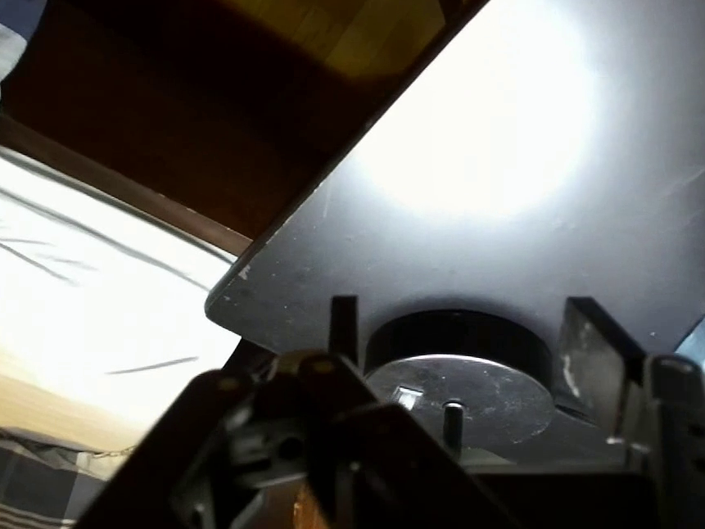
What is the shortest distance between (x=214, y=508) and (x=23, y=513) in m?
0.782

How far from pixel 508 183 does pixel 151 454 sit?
22.3 centimetres

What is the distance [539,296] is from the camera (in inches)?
13.38

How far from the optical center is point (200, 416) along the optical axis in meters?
0.106

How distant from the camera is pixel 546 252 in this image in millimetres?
313

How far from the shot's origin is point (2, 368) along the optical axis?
24.12 inches

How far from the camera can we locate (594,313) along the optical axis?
0.152m

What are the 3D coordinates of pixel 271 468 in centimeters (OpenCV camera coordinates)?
(-1.6, 4.0, 11.7)

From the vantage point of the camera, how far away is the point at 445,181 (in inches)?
11.17

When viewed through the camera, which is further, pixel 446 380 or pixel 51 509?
pixel 51 509

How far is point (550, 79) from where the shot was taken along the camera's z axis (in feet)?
0.777

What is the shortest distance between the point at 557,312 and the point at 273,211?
0.401 m

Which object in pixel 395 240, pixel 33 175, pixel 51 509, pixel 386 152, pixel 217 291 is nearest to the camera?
pixel 386 152

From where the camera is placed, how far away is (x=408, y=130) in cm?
26.3

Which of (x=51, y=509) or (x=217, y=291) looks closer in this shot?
(x=217, y=291)

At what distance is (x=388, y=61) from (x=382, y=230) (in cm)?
77.8

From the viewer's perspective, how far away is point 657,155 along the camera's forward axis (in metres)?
0.260

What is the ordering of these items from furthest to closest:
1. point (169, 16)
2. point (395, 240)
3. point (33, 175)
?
point (169, 16), point (33, 175), point (395, 240)

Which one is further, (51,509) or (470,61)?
(51,509)

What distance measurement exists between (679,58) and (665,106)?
21 millimetres

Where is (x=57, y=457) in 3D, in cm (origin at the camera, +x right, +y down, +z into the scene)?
(-37.4, 24.5, 75.9)

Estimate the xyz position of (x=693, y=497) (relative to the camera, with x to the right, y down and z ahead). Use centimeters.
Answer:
(4.5, 3.1, 7.9)

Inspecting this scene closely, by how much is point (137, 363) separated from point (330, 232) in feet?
1.317
